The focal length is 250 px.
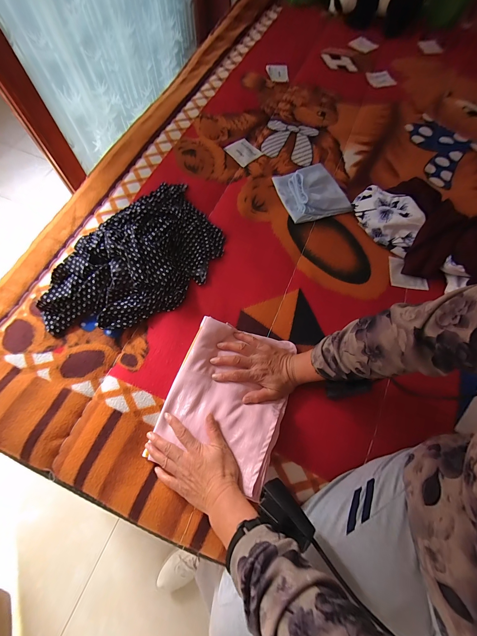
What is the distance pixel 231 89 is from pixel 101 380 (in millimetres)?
864

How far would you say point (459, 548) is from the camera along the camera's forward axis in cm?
25.4

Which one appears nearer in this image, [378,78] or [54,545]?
[54,545]

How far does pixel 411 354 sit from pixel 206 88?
0.87 m

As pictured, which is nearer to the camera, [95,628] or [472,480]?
[472,480]

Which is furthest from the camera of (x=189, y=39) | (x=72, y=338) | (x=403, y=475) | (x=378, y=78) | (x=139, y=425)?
(x=189, y=39)

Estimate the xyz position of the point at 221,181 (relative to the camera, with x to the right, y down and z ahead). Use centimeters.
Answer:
(-4.2, -33.5, 62.3)

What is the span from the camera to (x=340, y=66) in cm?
79.3

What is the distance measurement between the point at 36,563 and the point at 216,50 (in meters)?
1.56

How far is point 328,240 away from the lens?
0.57m

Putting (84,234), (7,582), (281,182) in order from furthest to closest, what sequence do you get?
(7,582) > (281,182) > (84,234)

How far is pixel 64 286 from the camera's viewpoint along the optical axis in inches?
18.81

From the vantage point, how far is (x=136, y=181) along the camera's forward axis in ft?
1.96

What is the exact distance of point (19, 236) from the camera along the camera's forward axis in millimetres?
1186

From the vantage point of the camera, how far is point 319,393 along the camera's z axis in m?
0.45

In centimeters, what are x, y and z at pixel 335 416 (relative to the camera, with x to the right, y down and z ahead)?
(16.7, 17.1, 44.0)

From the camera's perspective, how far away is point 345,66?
79.2cm

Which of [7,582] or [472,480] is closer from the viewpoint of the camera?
[472,480]

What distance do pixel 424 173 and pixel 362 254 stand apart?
1.155ft

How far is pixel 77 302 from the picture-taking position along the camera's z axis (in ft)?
1.56

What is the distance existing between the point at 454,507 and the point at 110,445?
1.497 feet

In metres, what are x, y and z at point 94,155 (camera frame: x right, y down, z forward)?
(-0.479, -0.541, 0.847)

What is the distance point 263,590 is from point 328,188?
69.8cm
